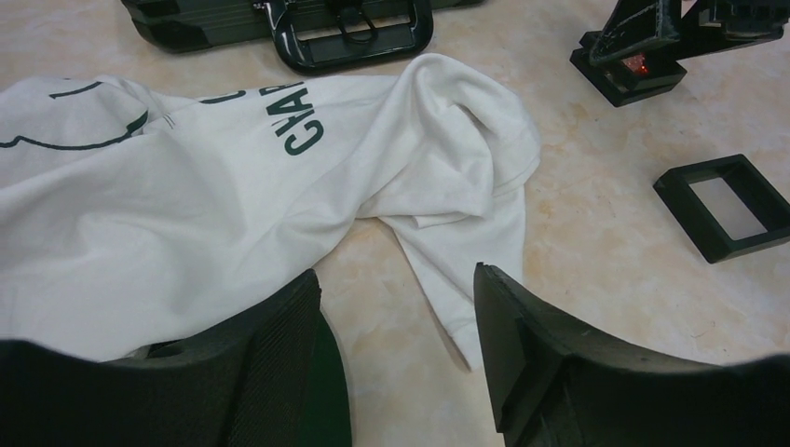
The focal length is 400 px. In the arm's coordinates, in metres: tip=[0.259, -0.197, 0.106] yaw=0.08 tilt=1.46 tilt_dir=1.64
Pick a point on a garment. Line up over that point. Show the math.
Garment: pixel (179, 199)
Spot straight below the gripper: (389, 349)
Offset right in the image ≈ -0.116 m
Offset up in the image ≈ 0.063 m
Image right, in the arm's axes = (cos(yaw), sin(yaw)) = (cos(0.08), sin(0.08)) = (0.997, 0.080)
Image up, in the arm's axes = (-sin(yaw), cos(yaw)) = (-0.080, 0.997)
Move = offset right · image right + offset up · image up = -0.116 · (0.997, 0.080) + 0.063 · (-0.080, 0.997) = (-0.121, 0.054) m
Goal = tip + move = (0.259, -0.197) + (-0.121, 0.054) = (0.138, -0.143) m
Distance to move = √((-0.121)² + 0.054²) = 0.133 m
Already lined up (within 0.02 m)? 0.133 ≥ 0.02, so no
